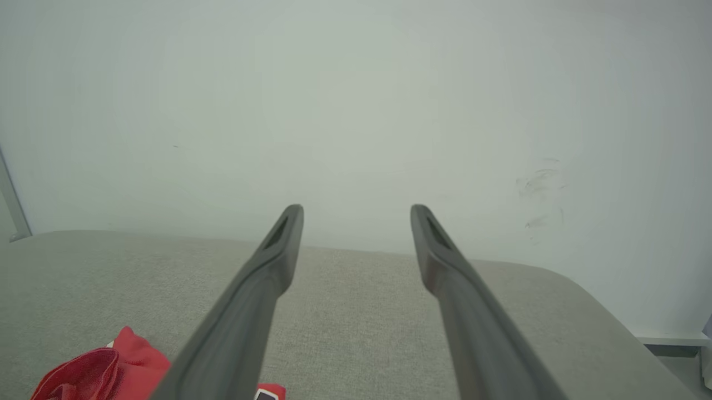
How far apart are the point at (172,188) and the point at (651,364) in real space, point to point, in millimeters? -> 932 mm.
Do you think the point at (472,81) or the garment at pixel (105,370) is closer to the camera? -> The garment at pixel (105,370).
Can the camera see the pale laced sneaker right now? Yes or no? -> No.
